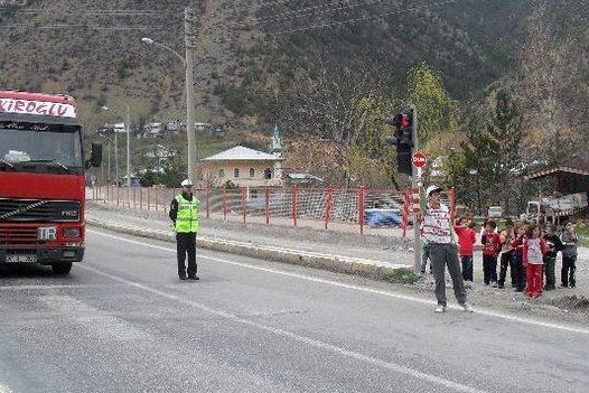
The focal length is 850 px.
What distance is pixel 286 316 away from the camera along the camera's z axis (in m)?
11.2

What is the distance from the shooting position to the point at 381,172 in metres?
47.1

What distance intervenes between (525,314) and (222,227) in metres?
21.3

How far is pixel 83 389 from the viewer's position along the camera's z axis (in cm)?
717

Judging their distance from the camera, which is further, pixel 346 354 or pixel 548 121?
pixel 548 121

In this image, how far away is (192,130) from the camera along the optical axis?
30994 mm

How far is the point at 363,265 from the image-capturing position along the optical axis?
1693 cm

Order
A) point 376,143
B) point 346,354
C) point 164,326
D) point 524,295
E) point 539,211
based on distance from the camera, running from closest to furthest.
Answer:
point 346,354, point 164,326, point 524,295, point 539,211, point 376,143

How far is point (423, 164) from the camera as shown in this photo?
638 inches

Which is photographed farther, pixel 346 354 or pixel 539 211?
pixel 539 211

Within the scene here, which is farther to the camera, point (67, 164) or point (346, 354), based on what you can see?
point (67, 164)

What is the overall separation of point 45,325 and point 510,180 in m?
37.0

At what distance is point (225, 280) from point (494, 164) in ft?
99.8

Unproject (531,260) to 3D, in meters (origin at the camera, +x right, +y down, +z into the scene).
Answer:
(3.64, 0.98, 13.09)

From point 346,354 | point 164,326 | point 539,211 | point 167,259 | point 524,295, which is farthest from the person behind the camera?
point 539,211

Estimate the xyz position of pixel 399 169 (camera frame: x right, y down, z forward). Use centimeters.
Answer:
(197, -51, 1601)

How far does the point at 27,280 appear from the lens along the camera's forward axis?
49.2ft

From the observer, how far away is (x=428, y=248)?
1520 cm

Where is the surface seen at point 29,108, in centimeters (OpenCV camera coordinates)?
(-462, -155, 1492)

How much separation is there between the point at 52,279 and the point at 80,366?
7.64m

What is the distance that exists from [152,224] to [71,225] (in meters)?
22.2

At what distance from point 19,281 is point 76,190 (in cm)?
184

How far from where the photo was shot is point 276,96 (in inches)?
2779
